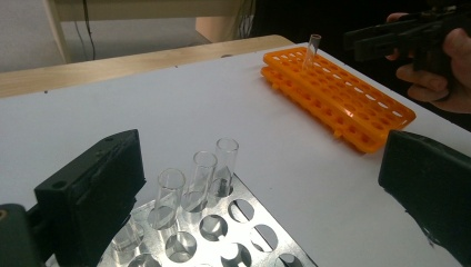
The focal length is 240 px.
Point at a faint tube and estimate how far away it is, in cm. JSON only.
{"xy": [204, 160], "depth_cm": 14.7}
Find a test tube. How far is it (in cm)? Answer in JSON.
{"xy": [226, 144], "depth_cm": 15.9}
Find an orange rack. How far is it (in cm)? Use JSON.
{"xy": [350, 106], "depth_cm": 35.9}
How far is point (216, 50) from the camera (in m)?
0.567
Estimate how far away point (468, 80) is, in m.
0.276
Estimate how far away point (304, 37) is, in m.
1.348
